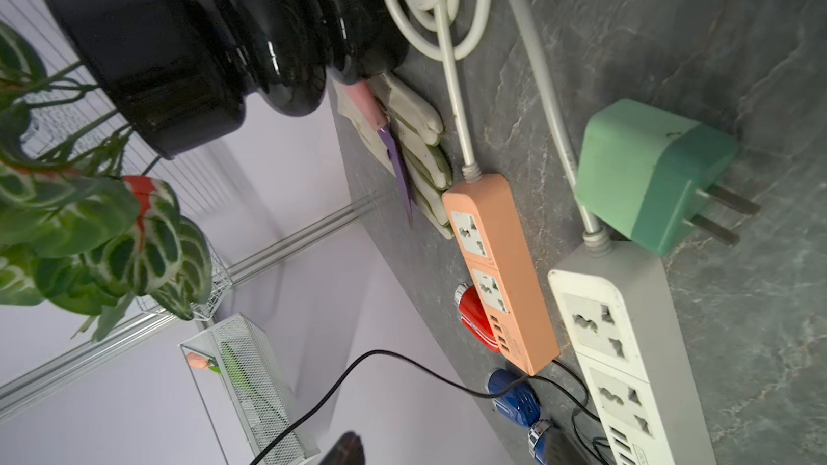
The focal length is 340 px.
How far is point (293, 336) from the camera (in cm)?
76.4
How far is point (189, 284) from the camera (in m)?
0.214
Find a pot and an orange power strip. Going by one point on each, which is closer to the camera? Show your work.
Pot: pixel (186, 67), depth ≈ 19.0 cm
Orange power strip: pixel (498, 273), depth ≈ 24.9 cm
Depths: 19.0 < 24.9
Closer: pot
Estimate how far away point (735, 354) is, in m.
0.157
